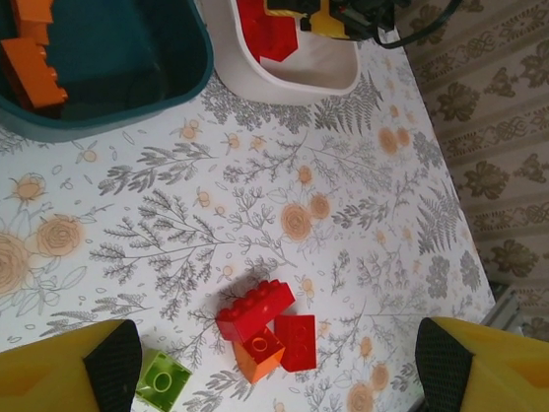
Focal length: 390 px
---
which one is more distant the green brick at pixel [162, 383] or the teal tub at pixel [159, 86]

The teal tub

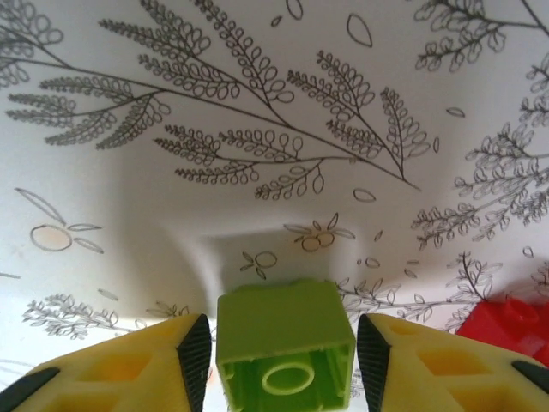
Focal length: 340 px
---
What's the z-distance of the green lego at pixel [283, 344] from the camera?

7.6 cm

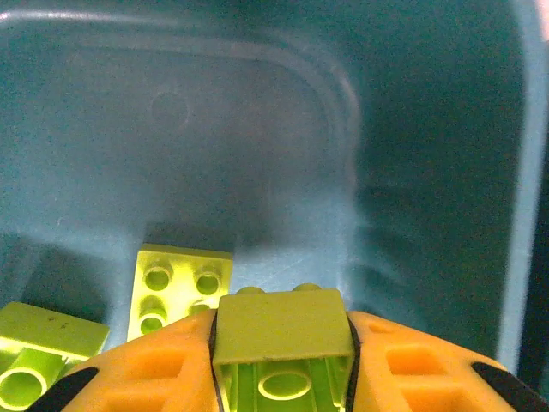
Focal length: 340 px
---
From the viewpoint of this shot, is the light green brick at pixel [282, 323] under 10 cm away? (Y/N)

Y

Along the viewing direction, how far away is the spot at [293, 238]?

12.8 cm

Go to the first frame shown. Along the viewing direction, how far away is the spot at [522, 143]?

59.3 cm

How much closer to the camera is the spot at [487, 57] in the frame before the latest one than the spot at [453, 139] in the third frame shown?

3.0 cm

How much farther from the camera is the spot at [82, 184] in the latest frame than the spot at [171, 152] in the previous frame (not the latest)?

3.9 cm

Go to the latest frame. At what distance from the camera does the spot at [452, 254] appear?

10.0 cm

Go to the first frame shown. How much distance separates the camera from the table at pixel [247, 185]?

37.6 cm

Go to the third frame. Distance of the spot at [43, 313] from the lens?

10.8 cm

